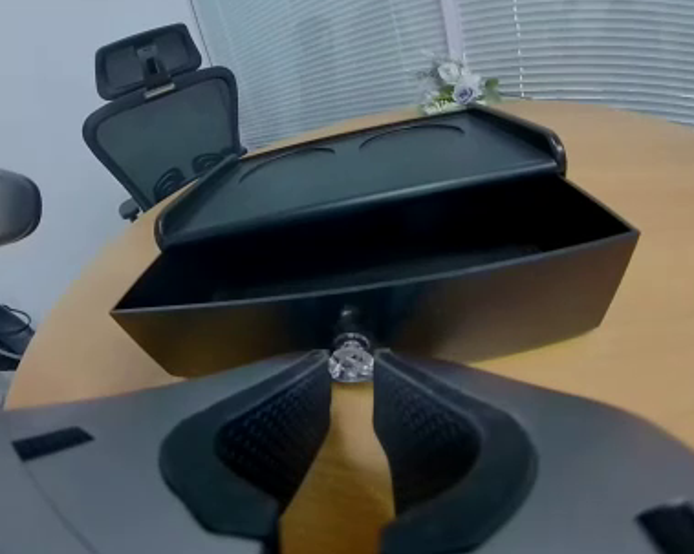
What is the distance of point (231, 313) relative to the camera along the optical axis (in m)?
0.118

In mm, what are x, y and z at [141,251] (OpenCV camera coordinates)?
(-253, -22, 298)

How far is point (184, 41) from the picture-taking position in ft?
1.781

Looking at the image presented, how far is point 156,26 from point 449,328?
1.530 m

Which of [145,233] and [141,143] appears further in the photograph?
[141,143]

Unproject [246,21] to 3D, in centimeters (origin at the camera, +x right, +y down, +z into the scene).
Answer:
(-38.3, -91.7, 71.0)

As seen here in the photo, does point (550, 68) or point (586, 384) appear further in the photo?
point (550, 68)

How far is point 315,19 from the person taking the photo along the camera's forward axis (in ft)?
2.020

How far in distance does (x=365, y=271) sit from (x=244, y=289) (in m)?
0.079

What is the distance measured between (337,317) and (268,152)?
181 millimetres

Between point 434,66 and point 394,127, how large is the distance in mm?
350

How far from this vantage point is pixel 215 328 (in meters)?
0.125

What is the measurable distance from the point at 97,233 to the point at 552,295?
139.5 cm

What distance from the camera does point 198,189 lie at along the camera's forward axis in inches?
6.97

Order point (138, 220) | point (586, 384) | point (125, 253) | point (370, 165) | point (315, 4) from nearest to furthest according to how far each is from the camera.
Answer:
point (586, 384), point (370, 165), point (125, 253), point (138, 220), point (315, 4)

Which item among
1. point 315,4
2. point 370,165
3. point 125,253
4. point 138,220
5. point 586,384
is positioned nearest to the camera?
point 586,384

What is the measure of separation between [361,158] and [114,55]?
2.730 ft

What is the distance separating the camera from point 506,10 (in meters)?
0.395

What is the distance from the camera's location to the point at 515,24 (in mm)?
410

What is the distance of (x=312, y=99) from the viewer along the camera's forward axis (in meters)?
0.830

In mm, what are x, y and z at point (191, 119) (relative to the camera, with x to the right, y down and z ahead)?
(-484, -462, 689)

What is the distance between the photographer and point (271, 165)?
196 mm
